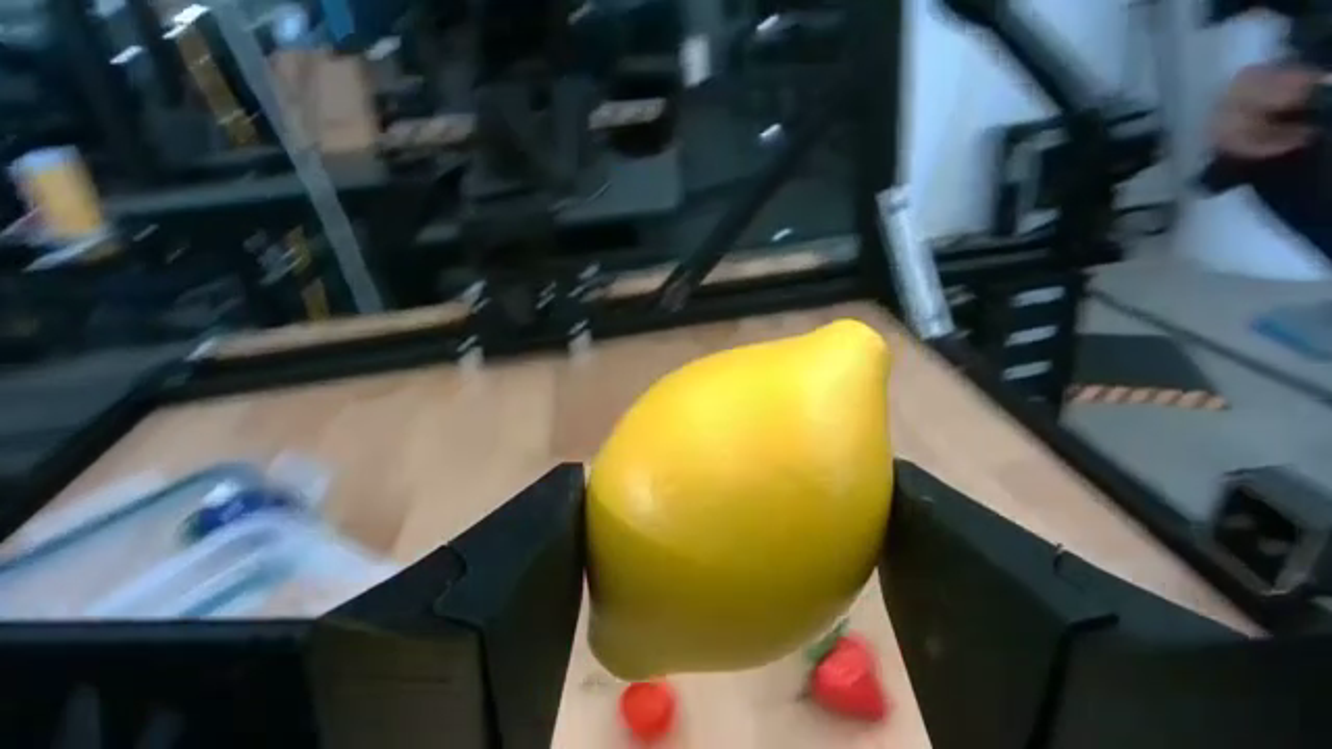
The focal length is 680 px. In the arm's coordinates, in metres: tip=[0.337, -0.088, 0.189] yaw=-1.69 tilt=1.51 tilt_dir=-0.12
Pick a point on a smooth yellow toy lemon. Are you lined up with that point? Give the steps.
Smooth yellow toy lemon: pixel (744, 500)
Spot straight below the gripper: (734, 499)
Offset right in the image ~ 0.000 m
Offset up in the image ~ -0.022 m
Image right, in the arm's axes = (cos(yaw), sin(yaw)) = (cos(-1.69), sin(-1.69)) = (-0.119, -0.993)
Image up, in the arm's axes = (-sin(yaw), cos(yaw)) = (0.993, -0.119)
Move = offset right * image right + offset up * image up = 0.000 * (-0.119, -0.993) + (-0.022) * (0.993, -0.119) = (-0.022, 0.003) m
New position = tip + move = (0.337, -0.088) + (-0.022, 0.003) = (0.315, -0.085) m
Distance to move = sqrt((-0.022)**2 + 0.003**2) = 0.022 m
Lined up (within 0.02 m)? 0.022 >= 0.02, so no
